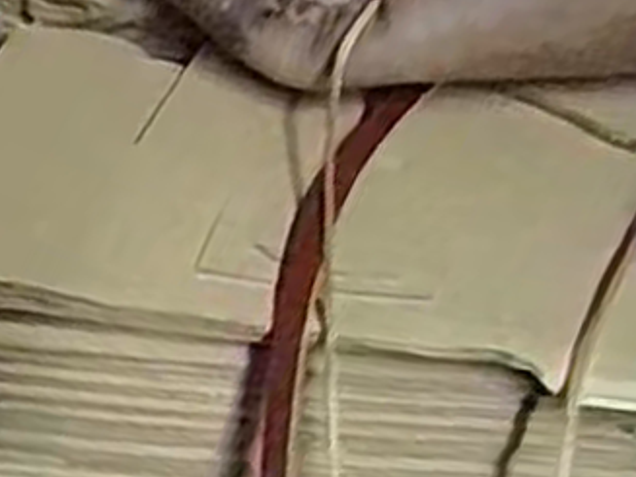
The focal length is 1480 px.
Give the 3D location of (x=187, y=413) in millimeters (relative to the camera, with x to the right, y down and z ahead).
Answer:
(-21, 28, 237)

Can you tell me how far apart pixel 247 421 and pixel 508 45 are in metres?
0.08

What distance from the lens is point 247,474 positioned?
0.24m

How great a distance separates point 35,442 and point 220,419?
31 millimetres

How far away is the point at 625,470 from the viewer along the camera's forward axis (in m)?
0.23

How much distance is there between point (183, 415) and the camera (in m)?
0.24

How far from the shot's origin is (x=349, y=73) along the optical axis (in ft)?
0.89

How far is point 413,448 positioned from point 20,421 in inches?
2.54

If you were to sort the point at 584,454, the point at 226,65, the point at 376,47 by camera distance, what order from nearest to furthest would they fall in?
1. the point at 584,454
2. the point at 376,47
3. the point at 226,65

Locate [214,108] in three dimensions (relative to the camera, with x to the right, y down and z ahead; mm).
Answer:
(-20, -26, 291)

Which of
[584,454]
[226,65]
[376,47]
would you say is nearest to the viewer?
[584,454]

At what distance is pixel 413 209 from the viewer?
0.25 meters

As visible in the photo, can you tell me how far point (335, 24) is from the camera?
0.890 feet

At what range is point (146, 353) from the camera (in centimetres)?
23.8

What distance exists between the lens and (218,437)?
23.6 centimetres

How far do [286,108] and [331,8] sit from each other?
21mm

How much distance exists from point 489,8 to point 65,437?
10.2cm

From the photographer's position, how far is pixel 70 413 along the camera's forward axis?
0.24 m

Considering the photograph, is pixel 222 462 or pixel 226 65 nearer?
pixel 222 462

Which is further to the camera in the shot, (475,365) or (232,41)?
(232,41)

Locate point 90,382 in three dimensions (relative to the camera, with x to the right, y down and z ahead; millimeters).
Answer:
(-37, 23, 239)

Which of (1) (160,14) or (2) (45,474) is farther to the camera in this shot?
(1) (160,14)
